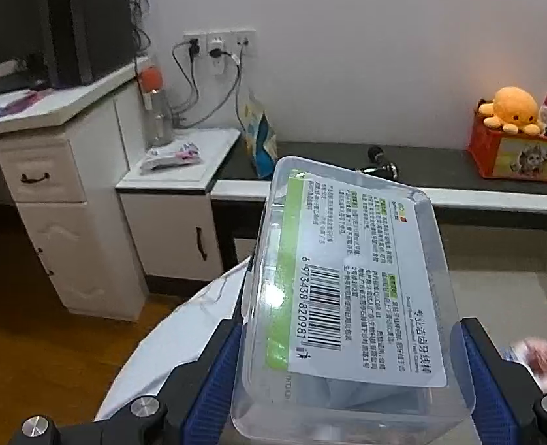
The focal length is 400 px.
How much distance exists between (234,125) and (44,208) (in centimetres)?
70.0

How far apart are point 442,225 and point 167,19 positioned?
47.95 inches

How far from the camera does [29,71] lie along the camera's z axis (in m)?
1.25

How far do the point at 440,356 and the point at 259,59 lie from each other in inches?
50.48

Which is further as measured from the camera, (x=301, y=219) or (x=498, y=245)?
(x=498, y=245)

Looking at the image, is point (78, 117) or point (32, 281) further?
point (32, 281)

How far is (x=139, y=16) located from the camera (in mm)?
1210

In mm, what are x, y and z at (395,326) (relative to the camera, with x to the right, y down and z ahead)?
(29, 26, 93)

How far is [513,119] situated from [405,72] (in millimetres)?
376

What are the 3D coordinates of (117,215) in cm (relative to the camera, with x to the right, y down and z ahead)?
(-48.1, -2.1, 116.5)

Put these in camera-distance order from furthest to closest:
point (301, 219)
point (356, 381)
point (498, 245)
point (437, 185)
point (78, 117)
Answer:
point (437, 185), point (78, 117), point (498, 245), point (301, 219), point (356, 381)

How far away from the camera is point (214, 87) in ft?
4.30

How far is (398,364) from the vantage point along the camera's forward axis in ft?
0.28

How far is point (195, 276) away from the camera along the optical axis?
1302 mm

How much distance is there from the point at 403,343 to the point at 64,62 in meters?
1.21

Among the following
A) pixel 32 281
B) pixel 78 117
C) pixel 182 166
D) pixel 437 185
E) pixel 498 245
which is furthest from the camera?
pixel 32 281

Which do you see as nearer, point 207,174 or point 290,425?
point 290,425

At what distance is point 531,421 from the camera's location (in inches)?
2.34

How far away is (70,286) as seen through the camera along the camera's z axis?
1224 millimetres

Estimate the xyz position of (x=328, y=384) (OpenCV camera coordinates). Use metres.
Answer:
(0.011, 0.036, 0.083)

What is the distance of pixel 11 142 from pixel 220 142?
2.205 feet

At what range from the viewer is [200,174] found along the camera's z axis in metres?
1.14

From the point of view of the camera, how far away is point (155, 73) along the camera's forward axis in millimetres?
1220
